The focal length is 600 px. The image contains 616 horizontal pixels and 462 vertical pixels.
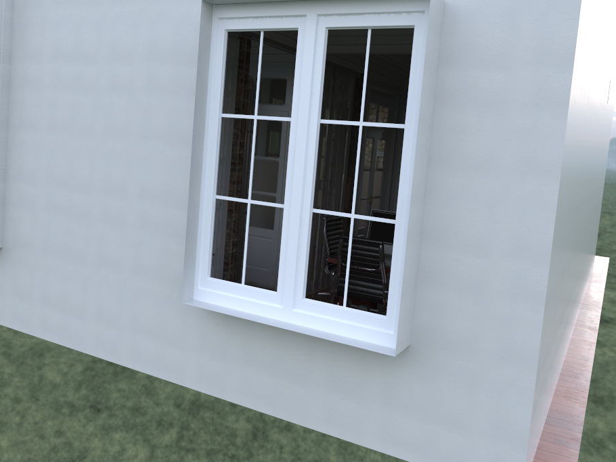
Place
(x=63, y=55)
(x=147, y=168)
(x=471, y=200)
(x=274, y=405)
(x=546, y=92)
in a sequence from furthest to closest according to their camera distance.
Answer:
1. (x=63, y=55)
2. (x=147, y=168)
3. (x=274, y=405)
4. (x=471, y=200)
5. (x=546, y=92)

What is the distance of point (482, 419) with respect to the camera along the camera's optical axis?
11.2ft

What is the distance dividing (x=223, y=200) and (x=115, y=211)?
119 cm

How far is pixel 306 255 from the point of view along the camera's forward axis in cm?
372

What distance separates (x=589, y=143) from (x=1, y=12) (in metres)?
5.11

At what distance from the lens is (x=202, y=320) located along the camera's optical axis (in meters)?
4.29

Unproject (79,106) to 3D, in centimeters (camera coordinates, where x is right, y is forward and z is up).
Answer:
(-182, 468, 99)

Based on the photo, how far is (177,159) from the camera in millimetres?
4267

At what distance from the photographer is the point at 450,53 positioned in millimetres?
3316

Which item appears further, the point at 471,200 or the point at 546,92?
the point at 471,200

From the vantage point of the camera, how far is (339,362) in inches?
150

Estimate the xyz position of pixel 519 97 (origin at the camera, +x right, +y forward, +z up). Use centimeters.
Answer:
(112, 317, 71)

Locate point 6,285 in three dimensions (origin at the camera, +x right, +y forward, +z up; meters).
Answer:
(-2.66, 5.27, -0.48)

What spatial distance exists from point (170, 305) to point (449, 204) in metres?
2.18

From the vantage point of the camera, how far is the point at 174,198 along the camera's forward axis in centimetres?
431

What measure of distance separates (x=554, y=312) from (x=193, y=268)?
7.74 ft

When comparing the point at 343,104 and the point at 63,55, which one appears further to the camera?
the point at 343,104

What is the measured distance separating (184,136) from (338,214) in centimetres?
135

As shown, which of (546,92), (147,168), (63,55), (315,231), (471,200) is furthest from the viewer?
(315,231)

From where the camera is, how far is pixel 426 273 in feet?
11.5

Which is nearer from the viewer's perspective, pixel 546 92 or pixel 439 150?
pixel 546 92

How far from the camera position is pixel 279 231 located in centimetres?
726

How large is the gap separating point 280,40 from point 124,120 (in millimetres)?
2000
